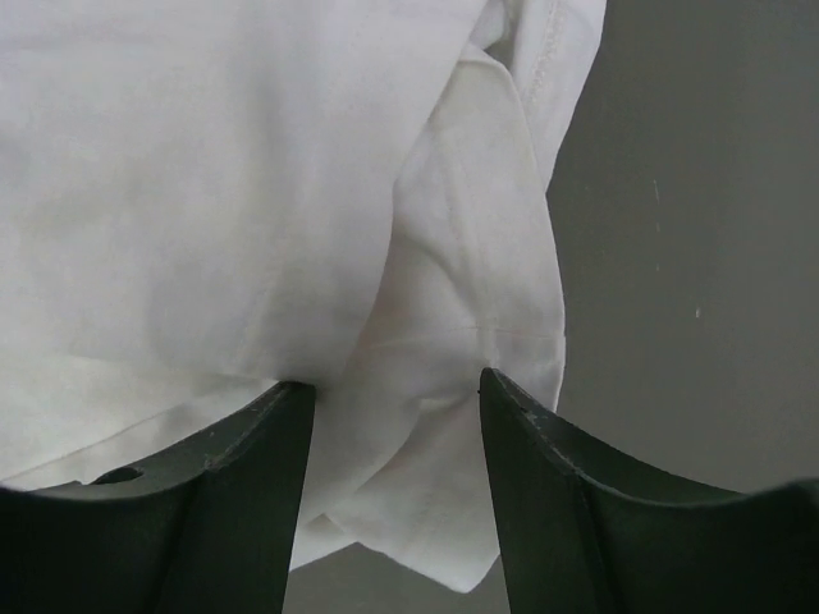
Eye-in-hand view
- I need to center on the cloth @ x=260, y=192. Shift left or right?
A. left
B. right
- A
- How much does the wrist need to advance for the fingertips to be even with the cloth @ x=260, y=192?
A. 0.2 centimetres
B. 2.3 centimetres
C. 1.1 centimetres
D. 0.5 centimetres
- B
